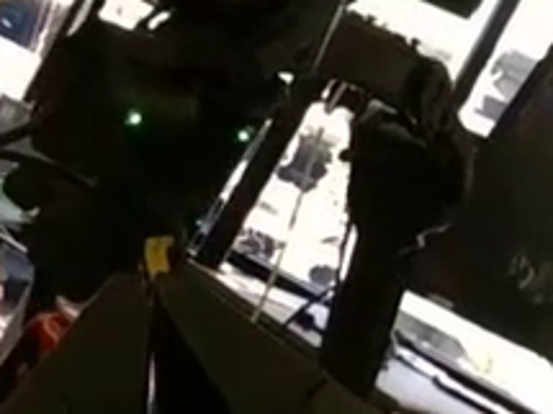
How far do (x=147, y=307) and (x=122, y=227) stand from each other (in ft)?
1.167

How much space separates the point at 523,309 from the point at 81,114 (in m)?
1.077

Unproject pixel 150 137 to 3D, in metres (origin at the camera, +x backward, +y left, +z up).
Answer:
(-0.410, 0.062, 0.034)

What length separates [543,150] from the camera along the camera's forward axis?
1177 mm

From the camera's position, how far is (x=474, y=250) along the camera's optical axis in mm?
1186

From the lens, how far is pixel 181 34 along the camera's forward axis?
1.489ft

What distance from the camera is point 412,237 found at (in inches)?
26.73

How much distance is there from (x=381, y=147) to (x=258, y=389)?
59.2 centimetres

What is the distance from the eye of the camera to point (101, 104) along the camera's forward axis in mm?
397

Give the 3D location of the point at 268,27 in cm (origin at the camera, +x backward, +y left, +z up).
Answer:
(-44.2, 0.5, 9.4)

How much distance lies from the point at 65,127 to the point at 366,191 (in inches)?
12.57

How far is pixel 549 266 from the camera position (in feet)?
4.429

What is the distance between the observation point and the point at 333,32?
20.04 inches

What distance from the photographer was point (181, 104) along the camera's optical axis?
426mm

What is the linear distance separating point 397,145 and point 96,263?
0.963 ft

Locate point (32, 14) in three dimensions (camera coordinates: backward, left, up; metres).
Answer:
(-3.380, 1.025, 0.819)

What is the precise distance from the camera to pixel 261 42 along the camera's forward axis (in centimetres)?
43.8
